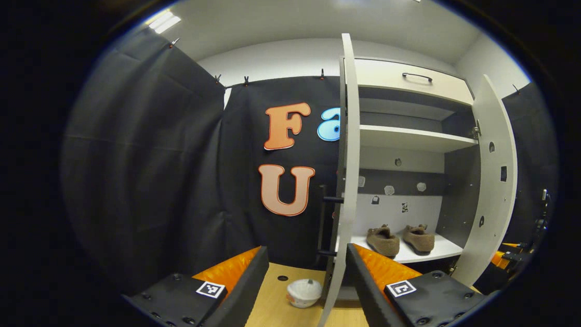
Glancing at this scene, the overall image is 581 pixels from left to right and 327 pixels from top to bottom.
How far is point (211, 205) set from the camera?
34.17 inches

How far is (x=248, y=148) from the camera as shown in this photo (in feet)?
3.379

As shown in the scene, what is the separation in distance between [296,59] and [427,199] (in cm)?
142.8

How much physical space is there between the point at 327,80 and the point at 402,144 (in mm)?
700

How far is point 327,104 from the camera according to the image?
0.930 meters

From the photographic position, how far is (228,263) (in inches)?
3.91

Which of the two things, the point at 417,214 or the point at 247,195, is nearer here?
the point at 417,214

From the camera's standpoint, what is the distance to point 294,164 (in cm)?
91.9

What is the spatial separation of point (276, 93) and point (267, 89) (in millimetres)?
92

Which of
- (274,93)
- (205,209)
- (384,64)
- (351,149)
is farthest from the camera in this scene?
(274,93)

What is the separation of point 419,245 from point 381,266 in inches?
20.32

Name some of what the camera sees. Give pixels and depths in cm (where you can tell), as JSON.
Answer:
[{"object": "white shoe cabinet", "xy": [416, 139], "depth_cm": 46.4}, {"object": "wooden floor board", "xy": [286, 326]}]

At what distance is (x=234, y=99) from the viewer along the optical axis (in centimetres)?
109.5

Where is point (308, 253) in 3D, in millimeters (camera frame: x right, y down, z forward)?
(97, 601, 845)

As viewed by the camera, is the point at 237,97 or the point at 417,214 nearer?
the point at 417,214

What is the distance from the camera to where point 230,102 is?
109.0 cm

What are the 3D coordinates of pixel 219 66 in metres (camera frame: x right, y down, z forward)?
(-0.751, -1.127, 1.314)

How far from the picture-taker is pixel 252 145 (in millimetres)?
1020
